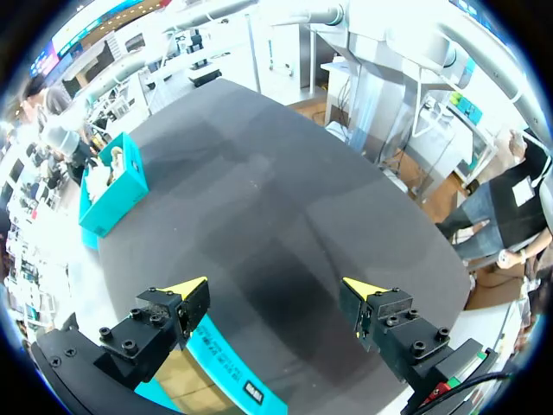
The surface at column 221, row 302 vs the surface at column 272, row 139: is the first one farther from the camera? (Y/N)

N

Depth to the surface at column 153, row 220, please. Give it in centimetres. No need to be exact.

Along the camera's viewing axis, the surface at column 153, row 220 is 49 centimeters out.

Estimate how far from the lens the surface at column 201, row 243 is. Give it in centimetres. No need to be exact.

The surface at column 201, row 243 has a depth from the camera of 45 centimeters.

How far back from the lens is the surface at column 176, row 202 in centimetres? No need to be exact.

Seen from the camera, the surface at column 176, row 202 lies at a depth of 51 centimeters.

Would you say the surface at column 235, row 176 sits under 30 centimeters away from the camera? (Y/N)

N

The surface at column 201, row 243 is how far from the surface at column 176, row 202 in centimetres? No need to be exact.

The direct distance between the surface at column 176, row 202 and the surface at column 201, row 243 works out to 17 centimeters.

